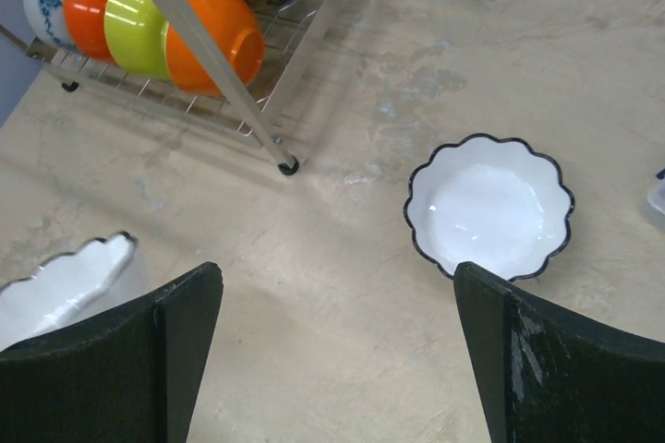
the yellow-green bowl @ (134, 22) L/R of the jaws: Left.
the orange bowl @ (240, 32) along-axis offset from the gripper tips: 30.5 cm.
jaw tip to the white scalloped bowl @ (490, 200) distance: 27.7 cm.
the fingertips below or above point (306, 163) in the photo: Below.
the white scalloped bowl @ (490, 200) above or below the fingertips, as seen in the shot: Above.
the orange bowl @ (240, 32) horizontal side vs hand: Left.
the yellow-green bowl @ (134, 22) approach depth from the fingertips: 32.1 cm.
